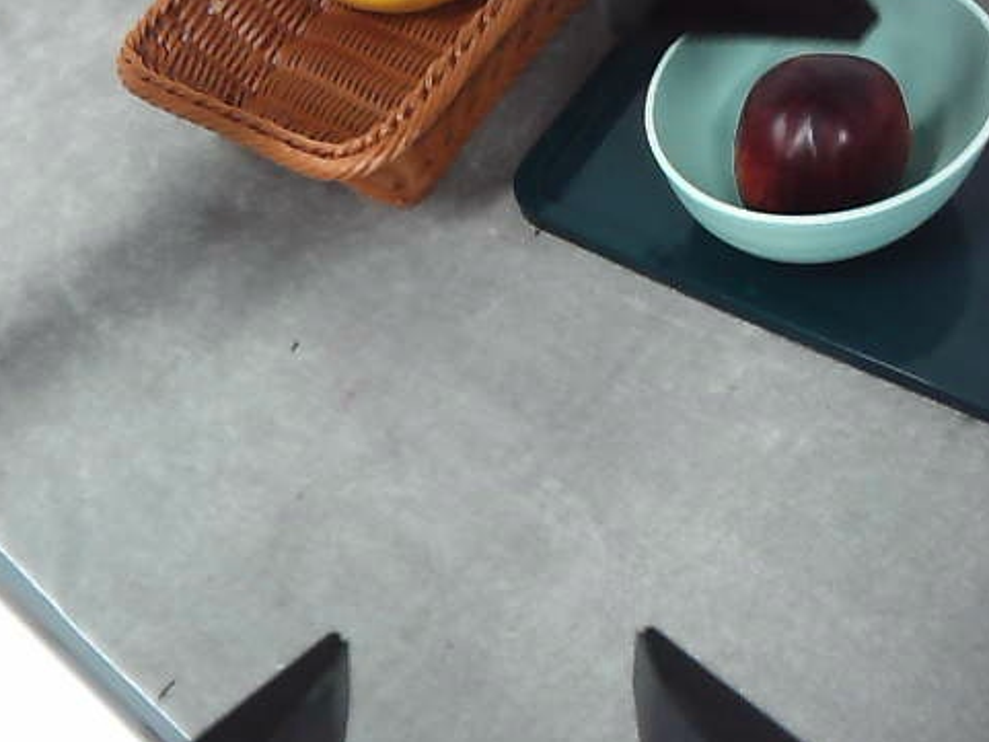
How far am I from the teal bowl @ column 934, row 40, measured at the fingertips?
32 cm
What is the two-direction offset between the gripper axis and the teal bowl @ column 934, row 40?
16 cm right; 9 cm up
